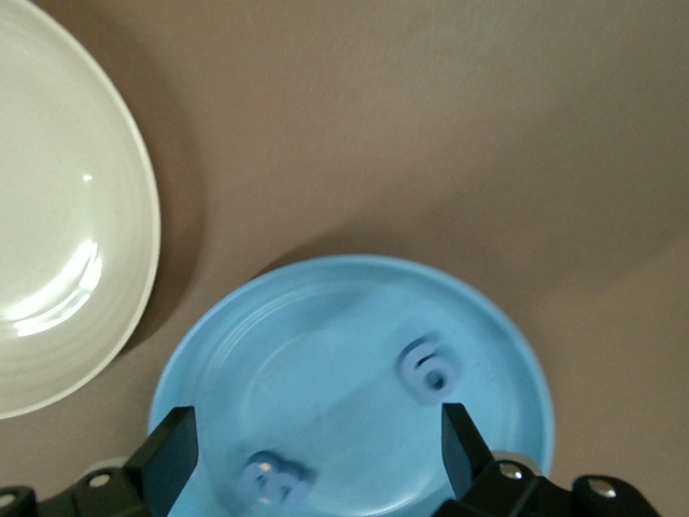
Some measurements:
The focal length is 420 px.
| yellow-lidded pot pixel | Yellow-lidded pot not visible |
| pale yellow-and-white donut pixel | Not in view |
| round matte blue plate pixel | <324, 313> |
